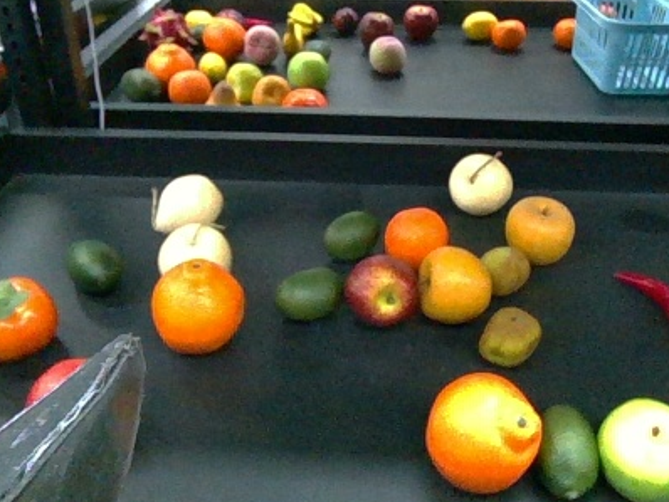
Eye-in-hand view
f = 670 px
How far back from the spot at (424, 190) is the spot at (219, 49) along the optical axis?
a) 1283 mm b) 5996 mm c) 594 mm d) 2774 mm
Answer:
c)
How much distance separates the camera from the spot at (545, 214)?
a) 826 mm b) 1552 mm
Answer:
a)
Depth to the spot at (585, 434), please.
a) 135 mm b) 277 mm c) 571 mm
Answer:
c)
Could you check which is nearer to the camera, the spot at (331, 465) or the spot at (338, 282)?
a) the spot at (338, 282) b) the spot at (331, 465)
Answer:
b)
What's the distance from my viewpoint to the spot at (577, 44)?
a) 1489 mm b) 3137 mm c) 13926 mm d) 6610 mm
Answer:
a)
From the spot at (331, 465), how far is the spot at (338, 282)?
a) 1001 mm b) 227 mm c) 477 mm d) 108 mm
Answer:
b)
